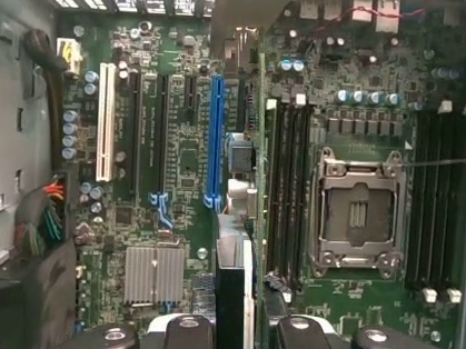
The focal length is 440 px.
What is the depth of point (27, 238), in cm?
26.2
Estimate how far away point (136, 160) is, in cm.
33.0
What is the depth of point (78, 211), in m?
0.329
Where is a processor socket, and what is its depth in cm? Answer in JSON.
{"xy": [356, 197], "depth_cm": 34.3}
